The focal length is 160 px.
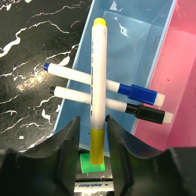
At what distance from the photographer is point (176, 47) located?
0.725ft

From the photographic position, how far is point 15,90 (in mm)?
222

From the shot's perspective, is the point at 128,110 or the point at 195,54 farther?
the point at 195,54

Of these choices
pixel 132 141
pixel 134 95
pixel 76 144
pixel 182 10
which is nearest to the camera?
pixel 132 141

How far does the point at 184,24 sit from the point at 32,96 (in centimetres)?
22.1

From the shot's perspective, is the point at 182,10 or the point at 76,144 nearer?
the point at 76,144

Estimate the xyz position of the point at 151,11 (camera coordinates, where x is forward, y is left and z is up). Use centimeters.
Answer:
(19.2, -6.4, 10.3)

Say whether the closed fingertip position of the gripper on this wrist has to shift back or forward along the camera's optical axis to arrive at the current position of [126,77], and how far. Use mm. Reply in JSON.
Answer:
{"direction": "forward", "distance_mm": 74}

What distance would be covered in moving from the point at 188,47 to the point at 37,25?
0.693 feet

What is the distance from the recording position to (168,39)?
0.22 meters

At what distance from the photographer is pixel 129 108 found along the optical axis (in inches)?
5.64

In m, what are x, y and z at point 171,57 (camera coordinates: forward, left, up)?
(0.222, -0.102, 0.055)

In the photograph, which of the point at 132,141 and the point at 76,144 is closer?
the point at 132,141

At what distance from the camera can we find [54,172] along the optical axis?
0.182ft

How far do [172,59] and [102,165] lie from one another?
174mm

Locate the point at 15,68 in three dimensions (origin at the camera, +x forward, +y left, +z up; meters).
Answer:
(0.220, 0.116, 0.042)

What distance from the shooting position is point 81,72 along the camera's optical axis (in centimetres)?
14.5

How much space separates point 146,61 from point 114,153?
0.13m

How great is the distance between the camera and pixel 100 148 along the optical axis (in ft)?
0.45

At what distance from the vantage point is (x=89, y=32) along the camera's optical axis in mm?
163

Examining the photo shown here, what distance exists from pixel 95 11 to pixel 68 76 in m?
0.08

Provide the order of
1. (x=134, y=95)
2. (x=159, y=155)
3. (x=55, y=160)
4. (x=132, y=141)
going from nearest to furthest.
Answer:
(x=159, y=155), (x=55, y=160), (x=132, y=141), (x=134, y=95)

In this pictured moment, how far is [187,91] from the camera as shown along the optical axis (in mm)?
217

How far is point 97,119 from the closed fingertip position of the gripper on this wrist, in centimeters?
1.5

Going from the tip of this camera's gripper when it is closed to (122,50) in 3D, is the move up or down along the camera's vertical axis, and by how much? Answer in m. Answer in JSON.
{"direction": "up", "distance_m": 0.086}

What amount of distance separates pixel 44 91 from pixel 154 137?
0.17 meters

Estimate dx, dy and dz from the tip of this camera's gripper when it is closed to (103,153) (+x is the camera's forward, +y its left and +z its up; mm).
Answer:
(-9, -10, -28)
